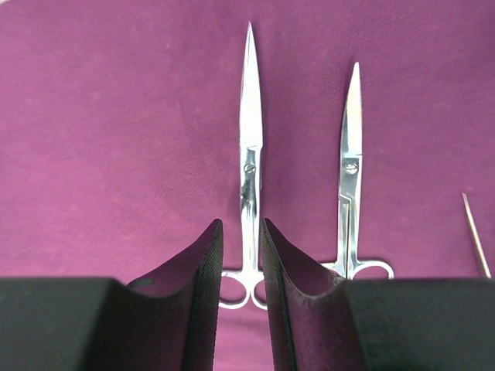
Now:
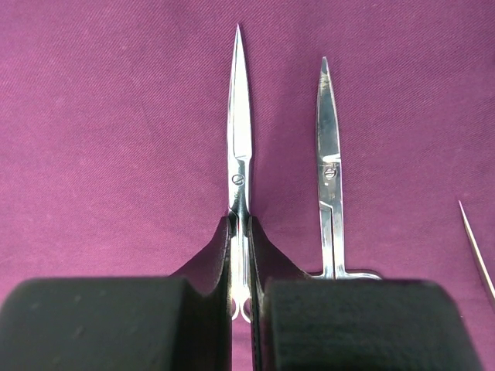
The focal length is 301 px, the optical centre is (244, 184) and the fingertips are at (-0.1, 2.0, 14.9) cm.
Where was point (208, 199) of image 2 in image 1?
[234, 191]
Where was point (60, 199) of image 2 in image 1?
[87, 191]
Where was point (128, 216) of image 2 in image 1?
[154, 207]
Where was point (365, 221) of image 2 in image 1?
[378, 212]
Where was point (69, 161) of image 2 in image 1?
[101, 154]
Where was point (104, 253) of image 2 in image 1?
[125, 244]
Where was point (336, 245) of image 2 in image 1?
[351, 235]
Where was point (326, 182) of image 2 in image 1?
[346, 176]
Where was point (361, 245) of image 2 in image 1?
[373, 235]
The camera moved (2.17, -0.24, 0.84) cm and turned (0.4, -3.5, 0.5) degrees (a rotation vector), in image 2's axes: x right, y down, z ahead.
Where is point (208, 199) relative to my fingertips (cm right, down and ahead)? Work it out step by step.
In image 1: (234, 191)
Lens distortion: small
Corrected for the turn = (234, 191) rotated by (-0.4, 3.5, -0.5) degrees = (252, 193)
Shift in x = 252 − 208 = 44 px
Pixels from centre = 252 − 244 = 8 px
Depth = (focal length × move right − pixels from centre × move ahead) / shift = (301 × 2.17 − 8 × 0.84) / 44 = (653.17 − 6.72) / 44 = 646.45 / 44 = 14.7 cm
Right of the camera = (x − centre x) × depth / focal length = (208 − 244) × 14.7 / 301 = -1.8 cm
Down from the camera = (y − centre y) × depth / focal length = (199 − 184) × 14.7 / 301 = 0.7 cm
From the fingertips = (right, down, depth) − fingertips = (-1.8, 0.7, 14.7) − (-0.1, 2.0, 14.9) = (-1.7, -1.3, -0.2) cm
Is that point where the fingertips would close? maybe
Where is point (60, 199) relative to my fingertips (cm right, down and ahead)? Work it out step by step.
In image 1: (87, 191)
Lens distortion: small
Corrected for the turn = (87, 191) rotated by (-0.4, 3.5, -0.5) degrees = (110, 194)
Shift in x = 110 − 60 = 50 px
Pixels from centre = 110 − 244 = -134 px
Depth = (focal length × move right − pixels from centre × move ahead) / shift = (301 × 2.17 − (-134) × 0.84) / 50 = (653.17 − (-112.56)) / 50 = 765.73 / 50 = 15.3 cm
Right of the camera ≈ -9.5 cm
Down from the camera ≈ 0.8 cm
From the fingertips = (right, down, depth) − fingertips = (-9.5, 0.8, 15.3) − (-0.1, 2.0, 14.9) = (-9.4, -1.2, 0.4) cm
Is that point where the fingertips would close? no
